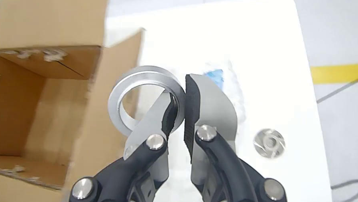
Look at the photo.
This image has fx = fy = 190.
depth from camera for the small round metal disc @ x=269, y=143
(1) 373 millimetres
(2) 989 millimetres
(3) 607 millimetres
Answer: 1
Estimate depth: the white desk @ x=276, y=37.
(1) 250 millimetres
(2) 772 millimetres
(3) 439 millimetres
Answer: 3
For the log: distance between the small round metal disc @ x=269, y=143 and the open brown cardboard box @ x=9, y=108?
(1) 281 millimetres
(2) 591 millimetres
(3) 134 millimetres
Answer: 2
